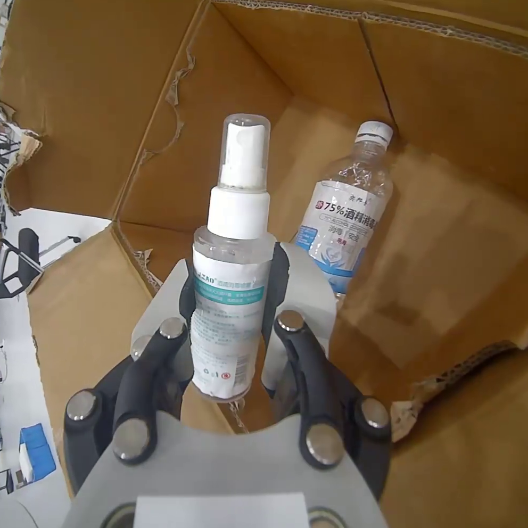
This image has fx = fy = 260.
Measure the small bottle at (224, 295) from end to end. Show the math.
Real size ≈ 13.8 cm
Edges: (209, 398), (253, 115)
Size in pixels = √((253 − 209)² + (398 − 115)²) = 286 px
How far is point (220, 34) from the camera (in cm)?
22.1
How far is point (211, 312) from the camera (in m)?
0.118
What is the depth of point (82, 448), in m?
0.062
